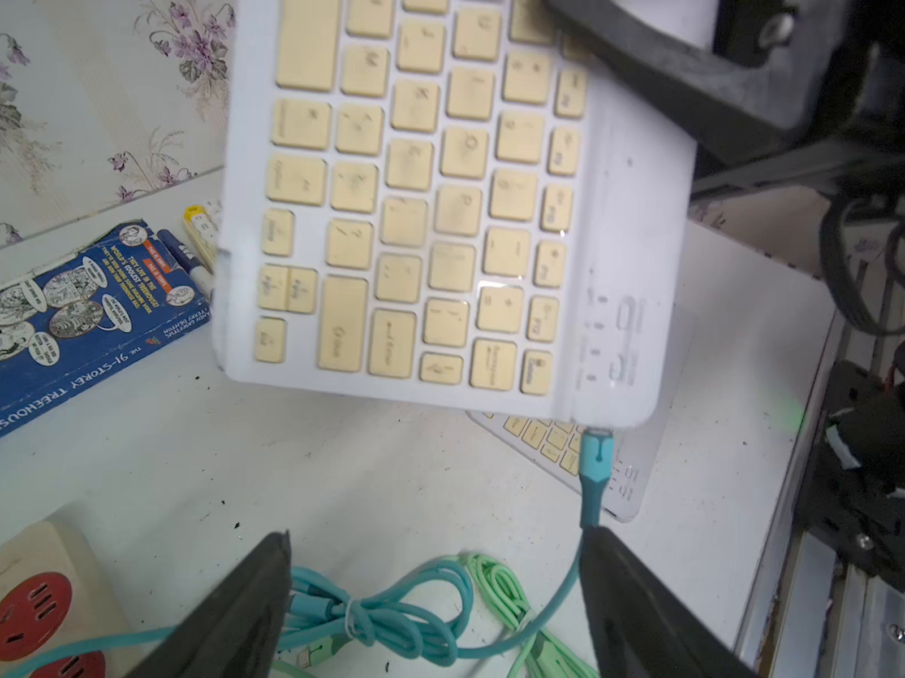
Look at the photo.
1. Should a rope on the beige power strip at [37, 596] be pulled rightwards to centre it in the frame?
Yes.
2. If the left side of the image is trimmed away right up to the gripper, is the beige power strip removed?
Yes.
